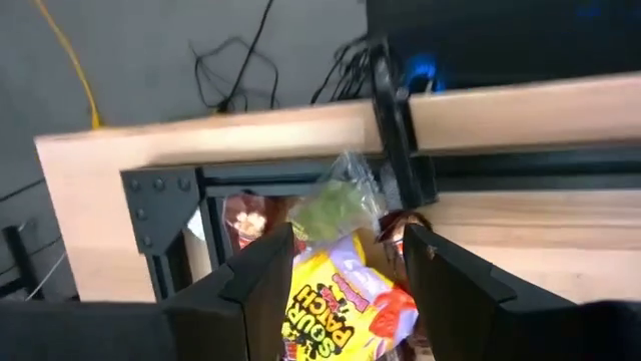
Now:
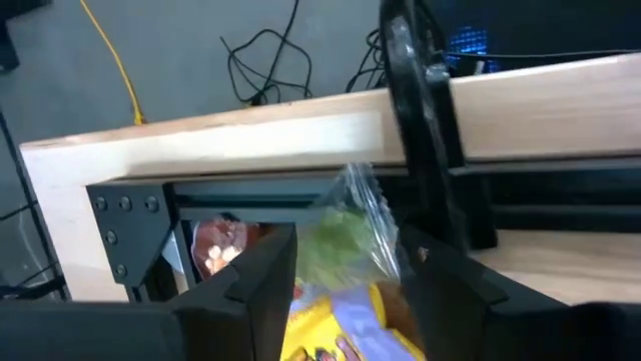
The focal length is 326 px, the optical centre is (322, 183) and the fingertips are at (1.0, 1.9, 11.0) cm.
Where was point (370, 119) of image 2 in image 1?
[355, 123]
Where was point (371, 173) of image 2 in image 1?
[362, 159]
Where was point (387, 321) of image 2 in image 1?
[366, 261]
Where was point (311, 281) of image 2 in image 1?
[314, 236]
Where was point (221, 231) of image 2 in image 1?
[245, 202]
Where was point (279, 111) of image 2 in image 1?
[283, 116]
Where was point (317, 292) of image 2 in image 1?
[317, 246]
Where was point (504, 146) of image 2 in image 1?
[444, 141]
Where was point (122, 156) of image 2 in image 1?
[144, 149]
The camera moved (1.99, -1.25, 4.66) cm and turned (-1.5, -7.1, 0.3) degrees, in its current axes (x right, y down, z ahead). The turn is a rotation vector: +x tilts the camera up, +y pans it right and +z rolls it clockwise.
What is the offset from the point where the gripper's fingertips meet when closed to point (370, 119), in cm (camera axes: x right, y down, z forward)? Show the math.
Same point in image 1: (355, 123)
Lens distortion: small
Corrected for the turn = (355, 123) rotated by (1.5, 7.1, -0.3) degrees = (396, 113)
Disparity in x = 396 - 370 = 26 px
Pixels from centre = 396 - 322 = 74 px
Depth = (focal length * move right - pixels from centre * move ahead) / disparity = (326 * 1.99 - 74 * 4.66) / 26 = (648.74 - 344.84) / 26 = 303.9 / 26 = 11.7 cm
Right of the camera = (x - centre x) * depth / focal length = (370 - 322) * 11.7 / 326 = 1.7 cm
Down from the camera = (y - centre y) * depth / focal length = (119 - 183) * 11.7 / 326 = -2.3 cm
Offset = (right, down, depth) - fingertips = (1.7, -2.3, 11.7) - (1.0, 1.9, 11.0) = (0.7, -4.2, 0.7) cm
Would closing now pinch that exact spot? no
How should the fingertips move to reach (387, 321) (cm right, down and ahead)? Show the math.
Same point in image 1: (366, 261)
Lens distortion: small
Corrected for the turn = (366, 261) rotated by (1.5, 7.1, -0.3) degrees = (408, 254)
Disparity in y = 254 - 321 = -67 px
Pixels from centre = 254 - 183 = 71 px
Depth = (focal length * move down - pixels from centre * move ahead) / disparity = (326 * (-1.25) - 71 * 4.66) / (-67) = (-407.5 - 330.86) / (-67) = -738.36 / (-67) = 11.0 cm
Right of the camera = (x - centre x) * depth / focal length = (387 - 322) * 11.0 / 326 = 2.2 cm
Down from the camera = (y - centre y) * depth / focal length = (321 - 183) * 11.0 / 326 = 4.7 cm
Offset = (right, down, depth) - fingertips = (2.2, 4.7, 11.0) - (1.0, 1.9, 11.0) = (1.2, 2.8, 0.0) cm
Would closing now pinch that exact spot? no
